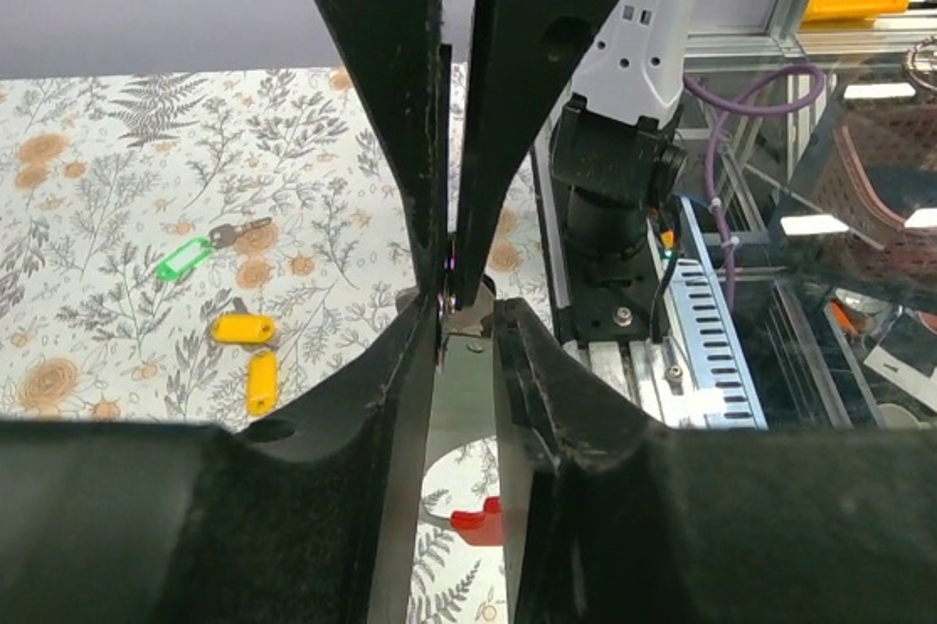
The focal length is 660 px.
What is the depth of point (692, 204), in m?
0.58
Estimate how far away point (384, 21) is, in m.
0.09
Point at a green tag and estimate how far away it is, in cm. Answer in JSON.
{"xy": [197, 249], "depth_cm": 54.6}
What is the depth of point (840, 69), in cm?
70.8
